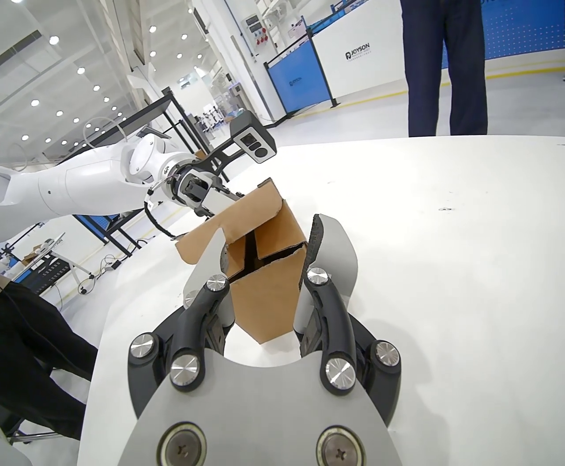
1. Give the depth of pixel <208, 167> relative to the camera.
305 millimeters
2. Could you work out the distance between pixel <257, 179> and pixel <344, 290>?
484 millimeters
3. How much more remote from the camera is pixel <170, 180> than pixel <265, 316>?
123 millimeters
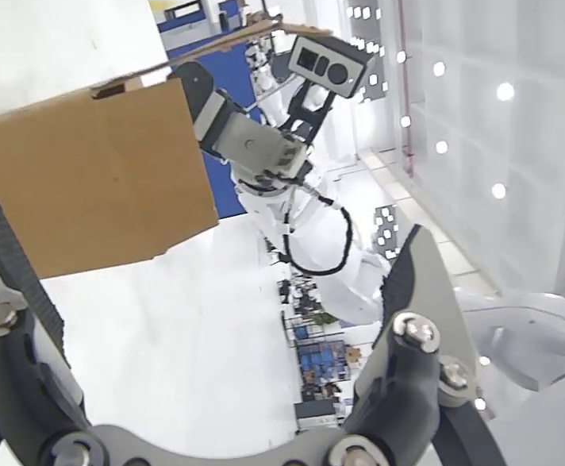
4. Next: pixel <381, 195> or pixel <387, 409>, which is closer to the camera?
Pixel <387, 409>
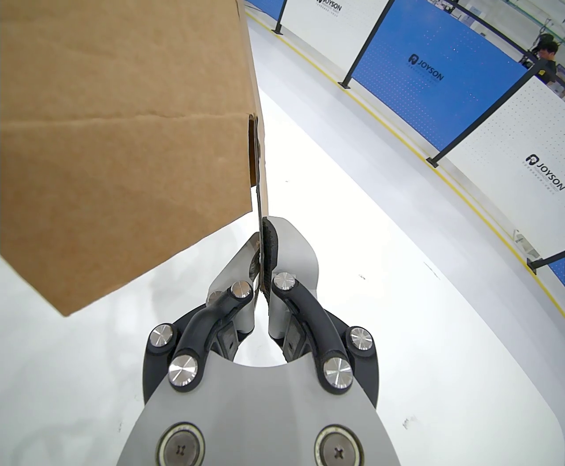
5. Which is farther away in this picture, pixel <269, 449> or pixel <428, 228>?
Pixel <428, 228>
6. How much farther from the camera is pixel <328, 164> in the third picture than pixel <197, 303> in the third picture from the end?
313 millimeters
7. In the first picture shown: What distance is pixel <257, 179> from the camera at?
541 millimeters
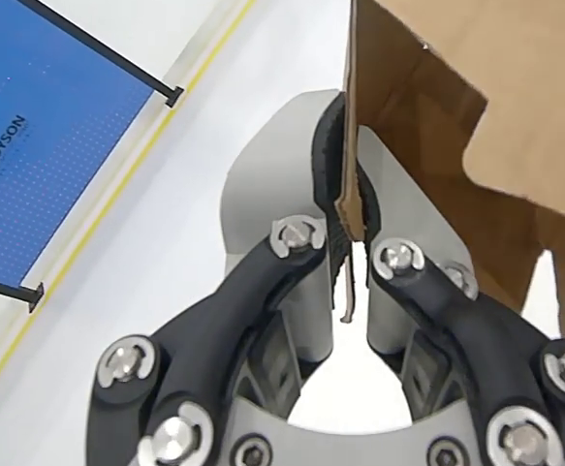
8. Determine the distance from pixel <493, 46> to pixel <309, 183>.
64 millimeters
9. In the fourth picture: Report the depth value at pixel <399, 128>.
140 millimeters
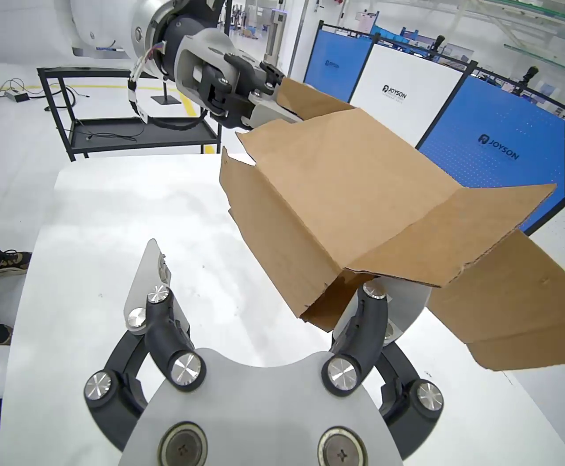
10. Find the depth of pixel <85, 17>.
178 millimeters
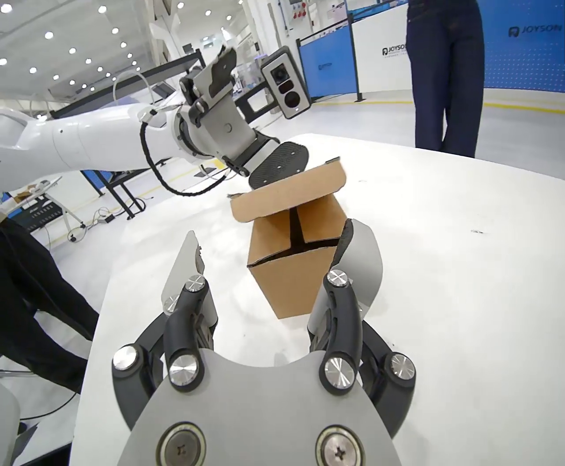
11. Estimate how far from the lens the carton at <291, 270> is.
167 millimeters
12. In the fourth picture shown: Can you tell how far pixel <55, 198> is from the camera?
2797 millimeters
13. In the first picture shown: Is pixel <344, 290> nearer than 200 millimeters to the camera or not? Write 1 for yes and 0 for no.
1
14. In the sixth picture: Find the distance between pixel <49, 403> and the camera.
920 millimeters
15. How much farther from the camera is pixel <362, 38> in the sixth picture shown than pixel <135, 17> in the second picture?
2091 millimeters
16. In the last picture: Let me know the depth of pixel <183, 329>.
70 millimeters
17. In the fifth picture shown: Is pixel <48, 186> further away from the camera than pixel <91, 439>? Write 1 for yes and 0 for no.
1
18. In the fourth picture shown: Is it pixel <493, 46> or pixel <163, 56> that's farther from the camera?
Pixel <163, 56>
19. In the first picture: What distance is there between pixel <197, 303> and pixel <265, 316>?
107 millimeters
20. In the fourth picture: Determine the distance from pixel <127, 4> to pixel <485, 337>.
2866 millimeters
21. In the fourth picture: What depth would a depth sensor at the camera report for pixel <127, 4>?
2481 millimeters
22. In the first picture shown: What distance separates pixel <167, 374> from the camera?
60 millimeters
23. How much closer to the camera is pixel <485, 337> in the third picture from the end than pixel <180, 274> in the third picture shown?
144 millimeters
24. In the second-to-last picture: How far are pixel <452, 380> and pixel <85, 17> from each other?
584 millimeters
